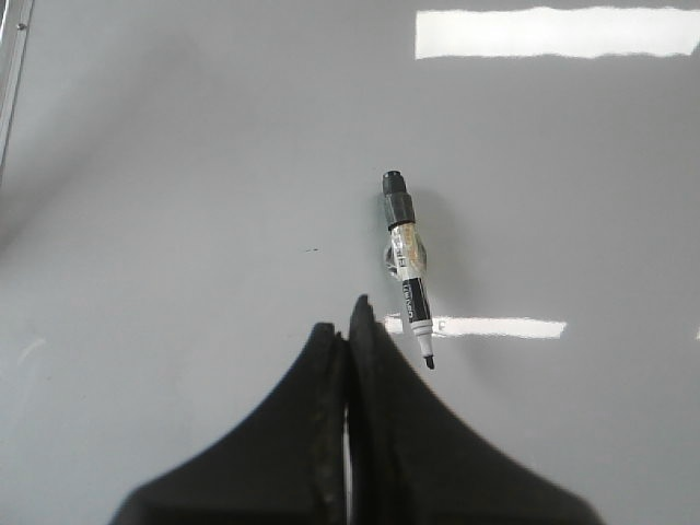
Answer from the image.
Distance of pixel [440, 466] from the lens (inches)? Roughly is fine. 3 in.
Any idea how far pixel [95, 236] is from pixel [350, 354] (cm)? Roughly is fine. 32 cm.
